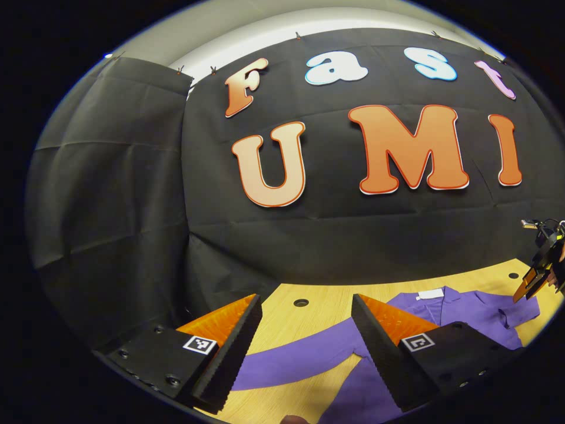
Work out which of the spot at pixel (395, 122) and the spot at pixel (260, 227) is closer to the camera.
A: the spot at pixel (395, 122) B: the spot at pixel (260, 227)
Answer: A
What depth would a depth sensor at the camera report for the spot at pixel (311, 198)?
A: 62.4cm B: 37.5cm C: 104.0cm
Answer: A
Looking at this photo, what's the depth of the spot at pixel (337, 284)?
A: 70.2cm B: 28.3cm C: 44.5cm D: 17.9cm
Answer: A
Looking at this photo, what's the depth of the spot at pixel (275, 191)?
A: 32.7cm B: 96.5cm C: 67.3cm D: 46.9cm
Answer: C
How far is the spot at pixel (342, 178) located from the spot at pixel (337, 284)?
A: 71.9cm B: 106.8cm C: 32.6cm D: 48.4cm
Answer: D
